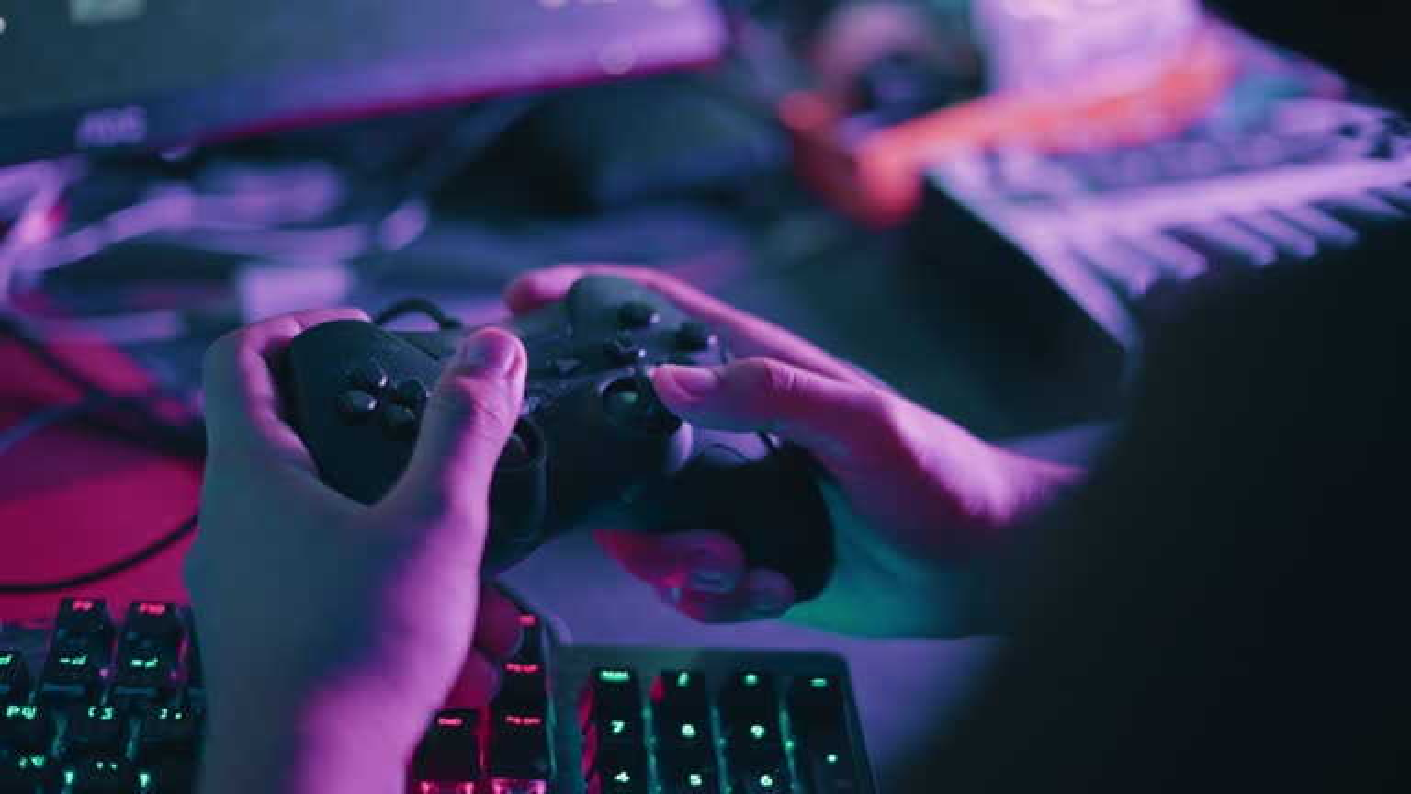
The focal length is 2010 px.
**Question:** In the actual world, the black electronic device at (566, 431) is how far from the controller grip at (752, 508)? Reply in plain English.
**Answer:** Around 56 millimetres.

**Question:** How far into the scene is the surface at (1399, 511), counting from the camera? Reply in plain English.
**Answer:** Somewhere near 426 millimetres.

**Question:** what is the distance from camera to the controller grip at (752, 508) minus the distance to the surface at (291, 550)
Reply in plain English.
**Answer:** 83 millimetres farther.

**Question:** Does the camera see the black electronic device at (566, 431) from a shorter distance than the surface at (24, 289)?
**Answer:** yes

**Question:** How far is the black cable at (417, 309) from me, looking through this camera? Reply in plain English.
**Answer:** Estimated at 565 millimetres.

**Question:** From the camera's point of view, is the surface at (1195, 11) more than 300 millimetres away?
**Answer:** yes

